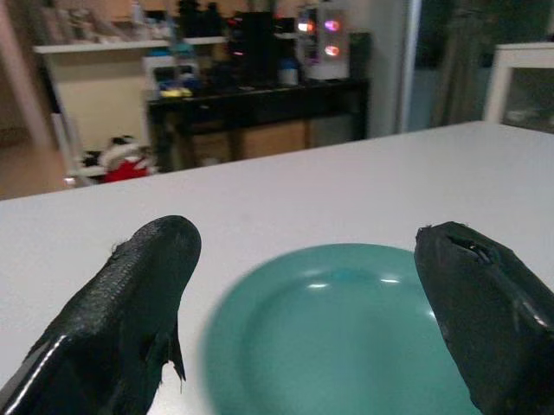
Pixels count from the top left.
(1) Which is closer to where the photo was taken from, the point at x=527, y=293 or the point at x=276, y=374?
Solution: point at x=527, y=293
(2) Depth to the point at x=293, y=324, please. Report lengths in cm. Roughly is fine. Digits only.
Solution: 26
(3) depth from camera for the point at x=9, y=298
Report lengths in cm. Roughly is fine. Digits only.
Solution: 33
